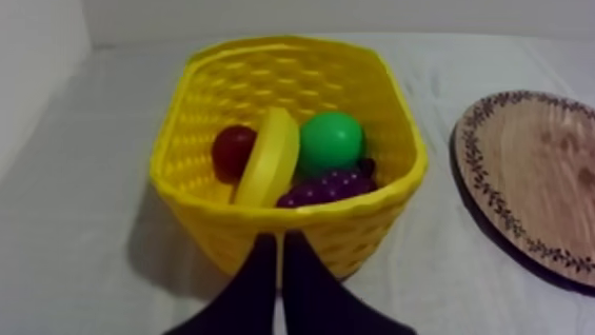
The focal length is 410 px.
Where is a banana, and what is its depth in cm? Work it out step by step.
Position in the image: (269, 159)
Opposite edges: (250, 153), (293, 169)
Size in pixels = sqrt((293 - 250)^2 + (169 - 153)^2) = 46 px
Real size ≈ 3.6 cm
Distance from the camera = focal length * real size / size in pixels = 410 * 3.6 / 46 = 32.1 cm
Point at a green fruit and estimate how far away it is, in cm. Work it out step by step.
Position in the image: (330, 142)
Opposite edges: (300, 143), (363, 143)
Size in pixels = 363 - 300 = 63 px
Real size ≈ 5.6 cm
Distance from the camera = focal length * real size / size in pixels = 410 * 5.6 / 63 = 36.4 cm
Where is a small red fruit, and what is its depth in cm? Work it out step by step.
Position in the image: (232, 150)
Opposite edges: (219, 179), (241, 126)
Size in pixels = sqrt((241 - 219)^2 + (179 - 126)^2) = 57 px
Real size ≈ 5.4 cm
Distance from the camera = focal length * real size / size in pixels = 410 * 5.4 / 57 = 38.8 cm
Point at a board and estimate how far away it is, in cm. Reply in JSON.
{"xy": [558, 185], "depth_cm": 34.4}
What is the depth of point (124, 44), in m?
0.685
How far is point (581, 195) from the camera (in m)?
0.328
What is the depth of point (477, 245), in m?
0.306
